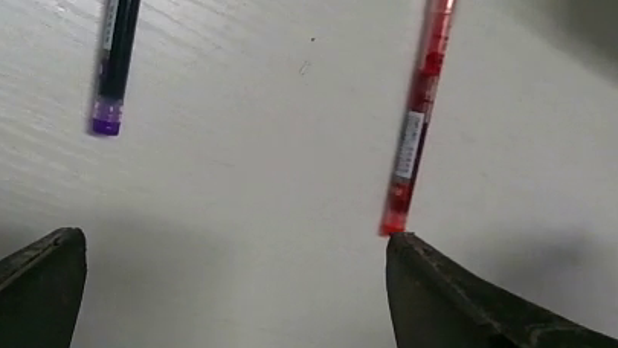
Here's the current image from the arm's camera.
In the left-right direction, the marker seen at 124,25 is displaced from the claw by 0.038 m left.
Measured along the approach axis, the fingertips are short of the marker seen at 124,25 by 0.082 m.
